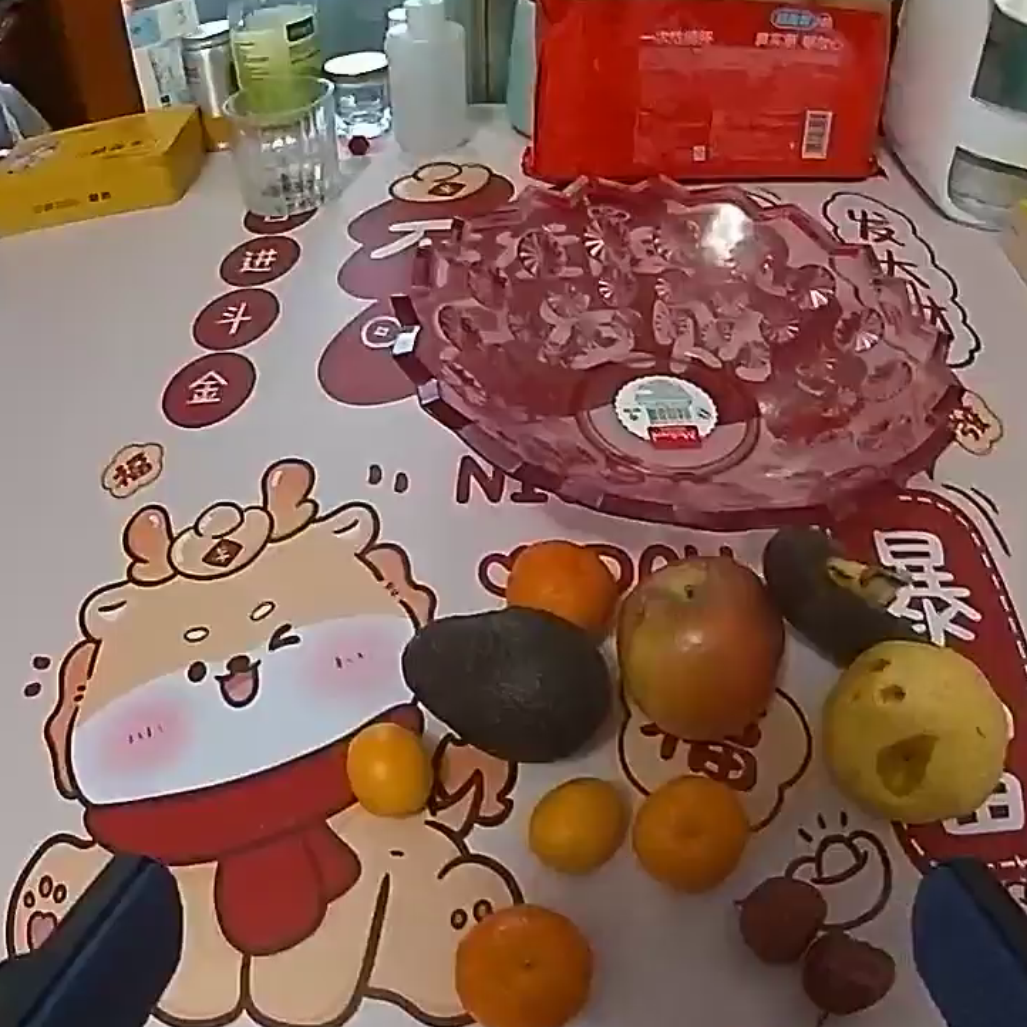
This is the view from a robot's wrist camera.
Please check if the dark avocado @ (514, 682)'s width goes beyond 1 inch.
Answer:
yes
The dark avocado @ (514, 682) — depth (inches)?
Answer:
12.1 inches
